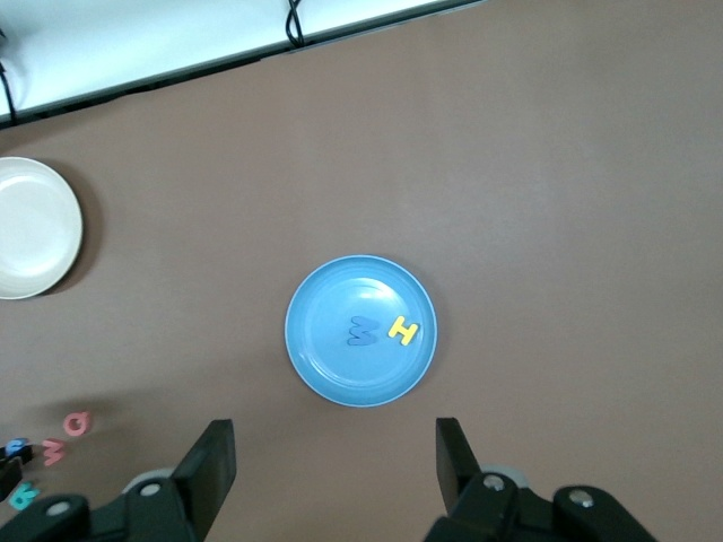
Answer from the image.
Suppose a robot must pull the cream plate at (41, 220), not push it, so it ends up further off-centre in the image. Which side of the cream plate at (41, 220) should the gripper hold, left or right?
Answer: left
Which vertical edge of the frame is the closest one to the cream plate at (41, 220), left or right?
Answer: left
